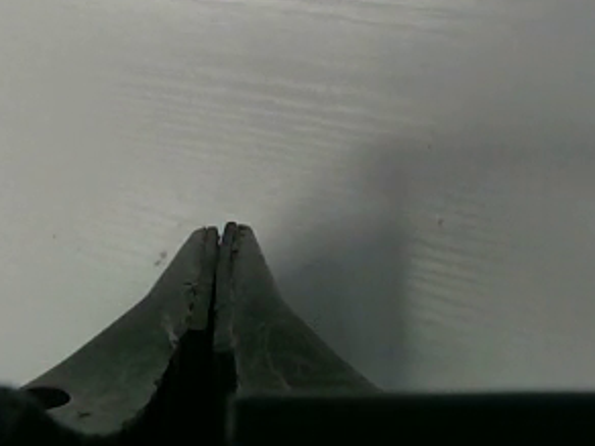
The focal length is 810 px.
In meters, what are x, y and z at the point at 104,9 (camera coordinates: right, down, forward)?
(-0.051, -0.056, 0.205)

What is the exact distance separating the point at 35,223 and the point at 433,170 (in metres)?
0.121

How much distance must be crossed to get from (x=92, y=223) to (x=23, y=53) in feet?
0.170

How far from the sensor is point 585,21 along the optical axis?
164 mm

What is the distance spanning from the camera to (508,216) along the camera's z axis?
0.602 ft

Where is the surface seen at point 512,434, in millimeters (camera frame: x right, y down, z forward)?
(9, 9, 34)

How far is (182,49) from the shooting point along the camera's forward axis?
0.200 meters

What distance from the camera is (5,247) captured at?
0.246 meters

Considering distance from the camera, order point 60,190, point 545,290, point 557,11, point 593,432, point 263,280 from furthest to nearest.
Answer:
point 60,190
point 545,290
point 557,11
point 263,280
point 593,432

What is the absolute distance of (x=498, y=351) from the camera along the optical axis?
19.5cm

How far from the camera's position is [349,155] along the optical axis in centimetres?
19.3

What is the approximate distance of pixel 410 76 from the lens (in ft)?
0.594

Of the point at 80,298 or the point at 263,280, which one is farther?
the point at 80,298

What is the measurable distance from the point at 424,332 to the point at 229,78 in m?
0.078

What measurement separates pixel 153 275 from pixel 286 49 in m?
0.077

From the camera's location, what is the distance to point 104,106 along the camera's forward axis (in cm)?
21.5

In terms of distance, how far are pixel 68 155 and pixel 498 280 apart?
0.121 metres

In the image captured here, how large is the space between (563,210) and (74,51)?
131 mm

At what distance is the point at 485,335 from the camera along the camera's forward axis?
195 mm

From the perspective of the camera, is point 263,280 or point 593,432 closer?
point 593,432

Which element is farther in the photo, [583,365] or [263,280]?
[583,365]

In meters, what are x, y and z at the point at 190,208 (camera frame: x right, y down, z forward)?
(-0.029, -0.004, 0.215)

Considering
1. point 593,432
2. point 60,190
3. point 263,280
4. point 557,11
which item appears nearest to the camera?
point 593,432
